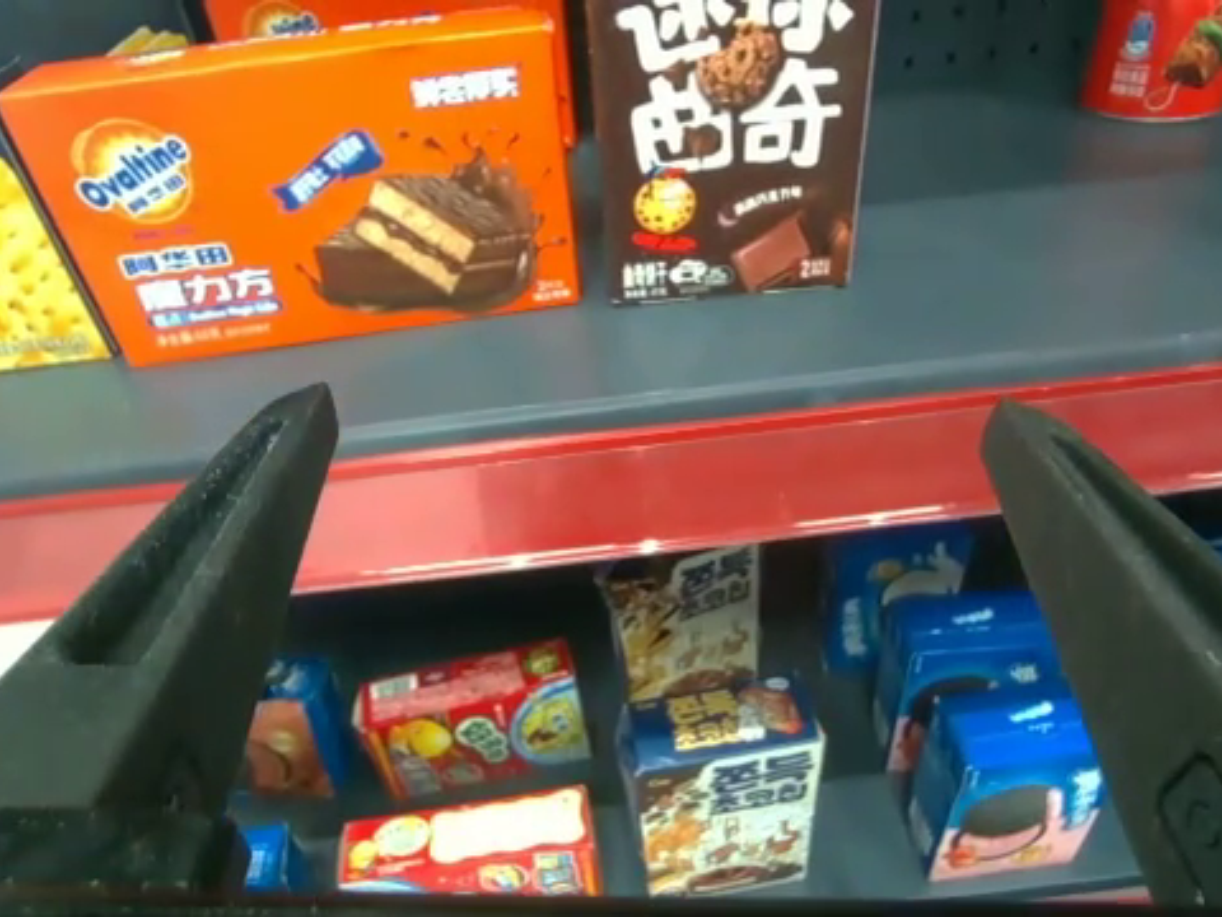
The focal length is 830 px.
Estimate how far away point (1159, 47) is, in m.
0.393
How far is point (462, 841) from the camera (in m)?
0.494
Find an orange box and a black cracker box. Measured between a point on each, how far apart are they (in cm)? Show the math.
Orange box: at (301, 187), depth ≈ 27.9 cm
Black cracker box: at (731, 77), depth ≈ 26.7 cm
Difference in the image plane ≈ 14.7 cm
Depth difference = 27.9 - 26.7 = 1.2 cm
Distance = √(difference in the image plane² + depth difference²) = √(14.7² + 1.2²) = 14.7 cm
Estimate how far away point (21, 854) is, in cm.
6.2
